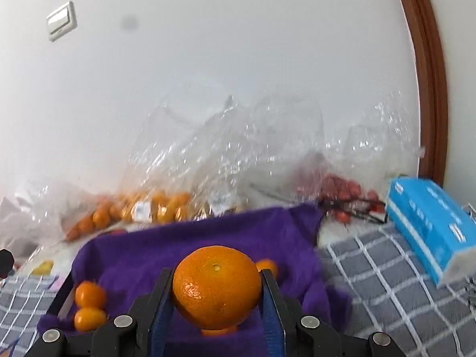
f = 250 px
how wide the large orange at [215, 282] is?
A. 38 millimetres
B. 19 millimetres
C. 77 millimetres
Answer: A
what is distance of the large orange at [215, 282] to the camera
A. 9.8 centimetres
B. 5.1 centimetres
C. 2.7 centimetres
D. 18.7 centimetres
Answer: A
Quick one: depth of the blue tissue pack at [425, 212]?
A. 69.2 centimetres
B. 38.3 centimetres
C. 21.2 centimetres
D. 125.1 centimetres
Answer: C
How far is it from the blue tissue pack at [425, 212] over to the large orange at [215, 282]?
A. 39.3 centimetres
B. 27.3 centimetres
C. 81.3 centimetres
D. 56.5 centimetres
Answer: B
